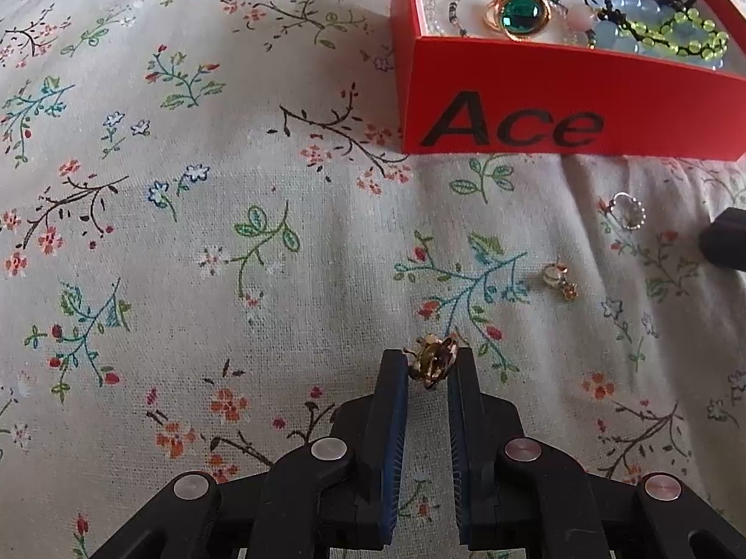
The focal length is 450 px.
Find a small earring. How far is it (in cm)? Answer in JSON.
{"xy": [554, 274], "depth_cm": 15.5}
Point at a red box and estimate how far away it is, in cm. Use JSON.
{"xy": [545, 96], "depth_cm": 15.0}
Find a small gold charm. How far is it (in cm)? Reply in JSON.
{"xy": [433, 361], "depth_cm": 12.1}
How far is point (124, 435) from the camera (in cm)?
9.9
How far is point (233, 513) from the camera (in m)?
0.062
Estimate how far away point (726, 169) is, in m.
0.190
